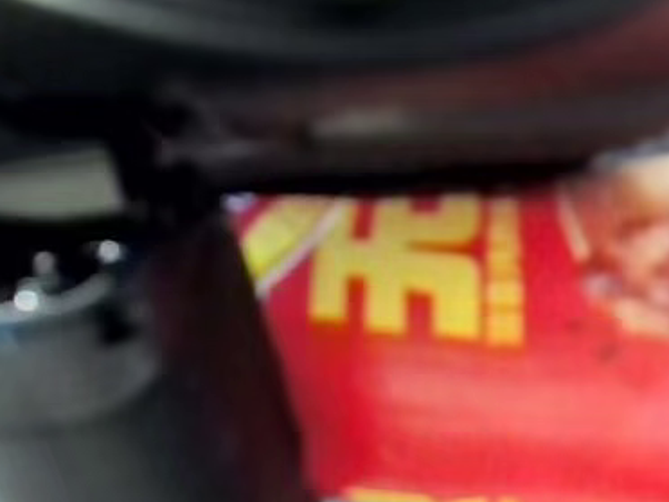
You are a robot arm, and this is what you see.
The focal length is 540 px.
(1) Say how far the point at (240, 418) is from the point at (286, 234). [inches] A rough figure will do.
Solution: 1 inch
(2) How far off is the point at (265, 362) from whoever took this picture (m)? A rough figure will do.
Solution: 0.07 meters
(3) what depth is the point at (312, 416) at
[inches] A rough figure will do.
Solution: 3 inches
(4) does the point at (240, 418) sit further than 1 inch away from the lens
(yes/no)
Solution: yes
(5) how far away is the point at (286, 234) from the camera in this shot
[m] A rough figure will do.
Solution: 0.08 meters
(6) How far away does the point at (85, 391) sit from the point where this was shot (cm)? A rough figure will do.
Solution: 5 centimeters
